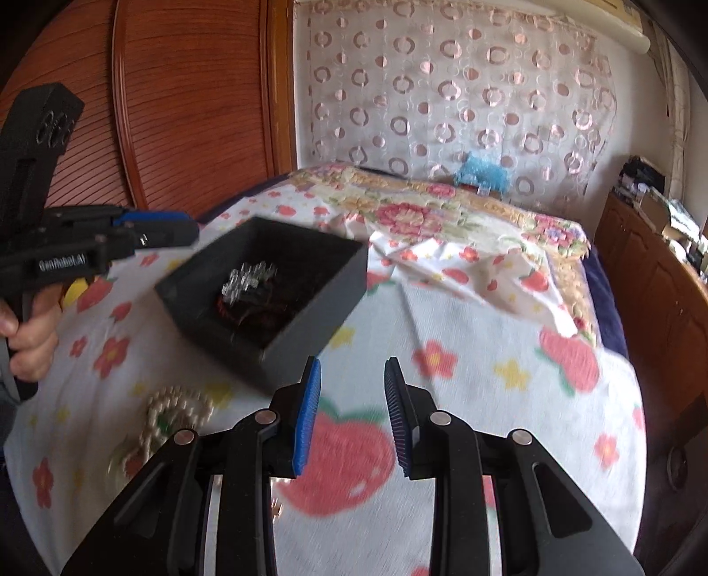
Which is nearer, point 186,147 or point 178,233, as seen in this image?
point 178,233

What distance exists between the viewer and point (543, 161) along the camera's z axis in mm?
1311

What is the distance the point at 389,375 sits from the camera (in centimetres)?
10.8

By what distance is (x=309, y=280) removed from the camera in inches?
9.74

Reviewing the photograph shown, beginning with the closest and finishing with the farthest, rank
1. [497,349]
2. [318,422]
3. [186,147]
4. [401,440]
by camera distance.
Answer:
1. [401,440]
2. [318,422]
3. [497,349]
4. [186,147]

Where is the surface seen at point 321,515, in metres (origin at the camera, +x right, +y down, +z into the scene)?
(-0.017, 0.119, 0.115)

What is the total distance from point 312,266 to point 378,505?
0.639 ft

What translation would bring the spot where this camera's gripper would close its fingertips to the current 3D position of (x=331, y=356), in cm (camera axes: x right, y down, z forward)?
(-1.7, 0.6, 6.9)

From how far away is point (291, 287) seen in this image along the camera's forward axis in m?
0.246

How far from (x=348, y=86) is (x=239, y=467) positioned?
2182 millimetres

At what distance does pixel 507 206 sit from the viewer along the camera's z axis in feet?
3.430

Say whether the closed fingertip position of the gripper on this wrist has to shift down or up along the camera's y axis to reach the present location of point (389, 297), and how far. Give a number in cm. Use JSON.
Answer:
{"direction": "up", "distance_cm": 3.8}

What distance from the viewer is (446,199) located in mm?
1093

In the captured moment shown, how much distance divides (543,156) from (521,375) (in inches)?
73.75

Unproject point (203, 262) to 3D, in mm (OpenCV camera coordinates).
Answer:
(-130, -31, 210)

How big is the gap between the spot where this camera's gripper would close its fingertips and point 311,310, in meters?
0.049

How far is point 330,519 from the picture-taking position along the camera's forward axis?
4.45 inches

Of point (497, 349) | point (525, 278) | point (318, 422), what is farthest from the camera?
point (525, 278)

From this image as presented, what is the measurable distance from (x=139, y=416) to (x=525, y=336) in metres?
0.328

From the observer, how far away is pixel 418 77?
1.337 m

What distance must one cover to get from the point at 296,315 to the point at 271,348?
0.081 feet

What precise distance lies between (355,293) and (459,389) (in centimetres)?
11.0

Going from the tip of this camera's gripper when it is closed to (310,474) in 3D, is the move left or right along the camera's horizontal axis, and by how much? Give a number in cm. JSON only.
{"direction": "left", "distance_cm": 2.6}

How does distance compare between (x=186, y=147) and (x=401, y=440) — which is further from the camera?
(x=186, y=147)

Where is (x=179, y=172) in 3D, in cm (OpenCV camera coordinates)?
(-61.8, -45.1, 75.0)

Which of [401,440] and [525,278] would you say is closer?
[401,440]

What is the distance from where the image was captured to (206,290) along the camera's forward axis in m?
0.222
